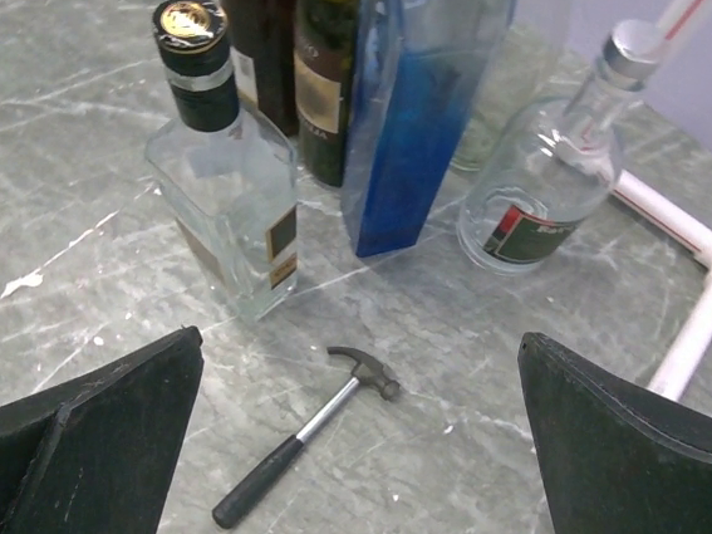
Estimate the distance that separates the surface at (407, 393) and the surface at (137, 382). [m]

about 0.36 metres

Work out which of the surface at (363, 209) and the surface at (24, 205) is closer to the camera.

the surface at (363, 209)

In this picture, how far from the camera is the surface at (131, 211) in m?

about 0.49 metres

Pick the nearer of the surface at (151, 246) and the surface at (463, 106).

the surface at (463, 106)

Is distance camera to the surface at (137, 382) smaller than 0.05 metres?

no

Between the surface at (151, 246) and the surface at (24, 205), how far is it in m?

about 0.12 metres

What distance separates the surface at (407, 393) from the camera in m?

about 0.45 metres

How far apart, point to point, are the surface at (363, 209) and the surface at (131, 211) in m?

about 0.22 metres

